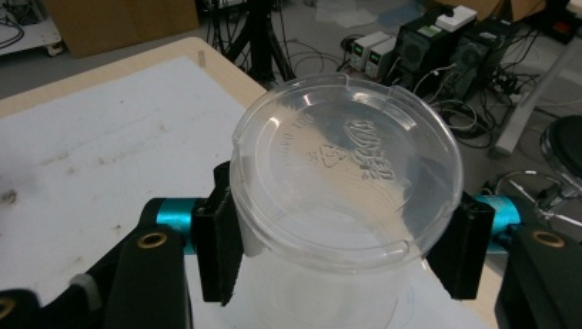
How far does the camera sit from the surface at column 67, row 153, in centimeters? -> 45 cm
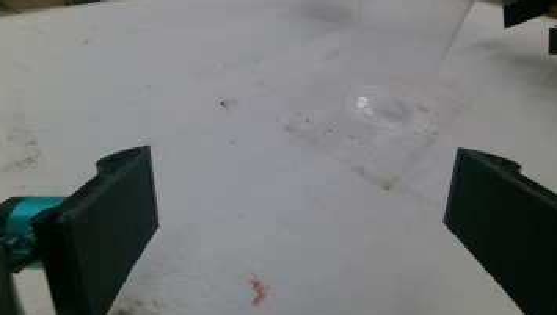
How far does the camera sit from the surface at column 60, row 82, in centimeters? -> 24 cm
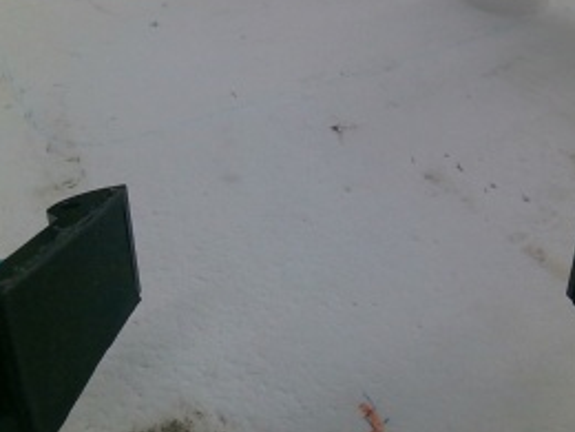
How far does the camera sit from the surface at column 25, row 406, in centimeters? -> 6 cm
